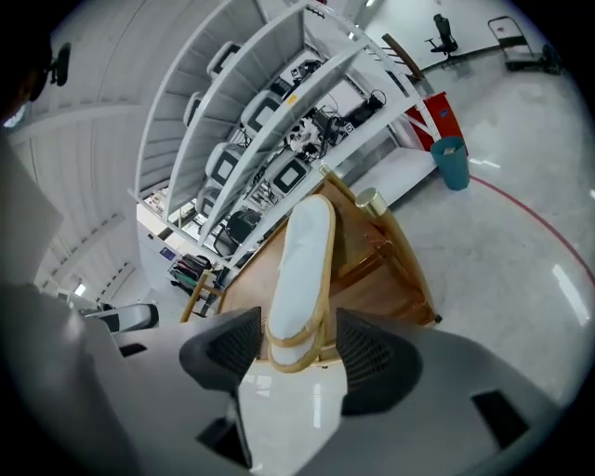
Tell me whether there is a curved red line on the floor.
Yes, a curved red line runs across the floor on the right.
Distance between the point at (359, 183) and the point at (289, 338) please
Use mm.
1453 mm
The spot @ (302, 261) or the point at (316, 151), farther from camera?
The point at (316, 151)
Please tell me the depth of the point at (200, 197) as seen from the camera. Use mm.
1122 mm
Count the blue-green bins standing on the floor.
There is one blue-green bin.
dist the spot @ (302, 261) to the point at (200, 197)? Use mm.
1377 mm
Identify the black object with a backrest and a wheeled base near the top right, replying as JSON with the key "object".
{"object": "office chair"}
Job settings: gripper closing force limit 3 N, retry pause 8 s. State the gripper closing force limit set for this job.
3 N
